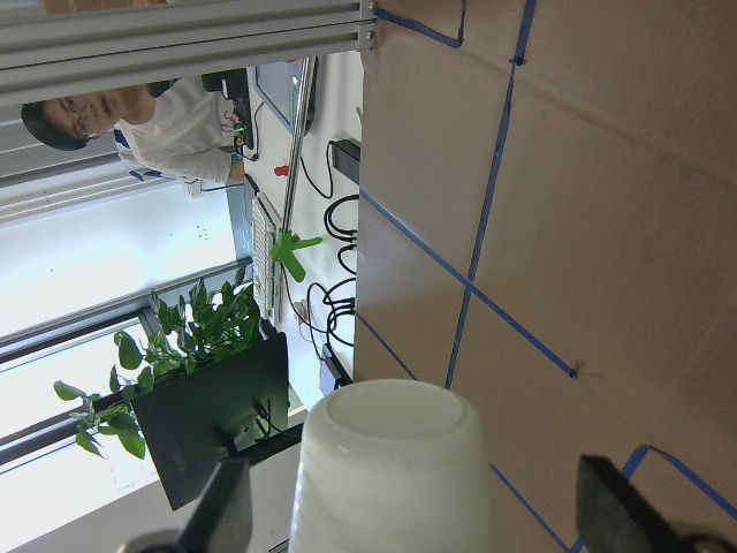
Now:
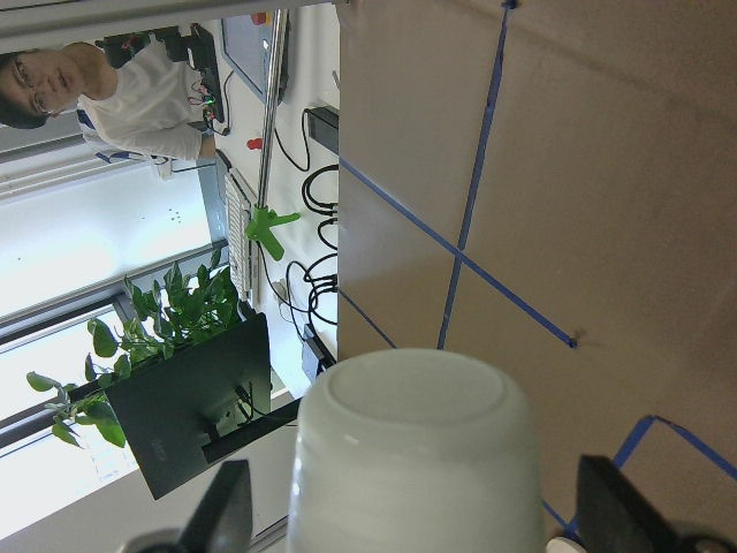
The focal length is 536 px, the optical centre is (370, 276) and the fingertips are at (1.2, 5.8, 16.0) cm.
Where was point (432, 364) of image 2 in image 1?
[409, 392]
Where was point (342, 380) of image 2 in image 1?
[338, 403]
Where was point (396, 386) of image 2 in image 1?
[378, 409]
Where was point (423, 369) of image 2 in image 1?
[402, 396]
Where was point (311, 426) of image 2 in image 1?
[311, 438]
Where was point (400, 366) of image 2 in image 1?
[384, 393]
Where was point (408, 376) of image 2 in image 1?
[389, 401]
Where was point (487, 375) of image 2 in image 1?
[452, 401]
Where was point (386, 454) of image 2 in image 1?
[365, 462]
